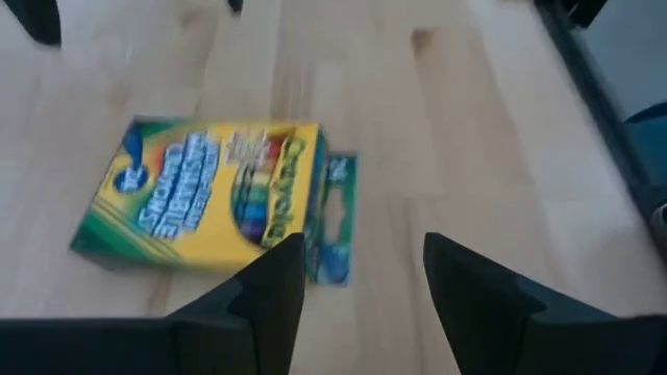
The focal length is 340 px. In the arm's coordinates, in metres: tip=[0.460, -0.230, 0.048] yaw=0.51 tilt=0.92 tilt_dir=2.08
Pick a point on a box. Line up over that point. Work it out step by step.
Box: pixel (212, 189)
Going straight down, the gripper lands at: (360, 290)
Gap right in the picture ≈ -0.065 m
Gap up in the picture ≈ 0.037 m
Picture right, in the arm's axes = (cos(yaw), sin(yaw)) = (cos(0.51), sin(0.51)) = (0.873, 0.488)
Picture up, in the arm's axes = (-sin(yaw), cos(yaw)) = (-0.488, 0.873)
Move = gap right * picture right + gap up * picture up = -0.065 * (0.873, 0.488) + 0.037 * (-0.488, 0.873) = (-0.075, 0.001) m
Target = tip + move = (0.460, -0.230) + (-0.075, 0.001) = (0.385, -0.229) m
Length of the move = sqrt((-0.075)^2 + 0.001^2) = 0.075 m
Lined up to begin with (within 0.02 m)? 0.075 >= 0.02, so no
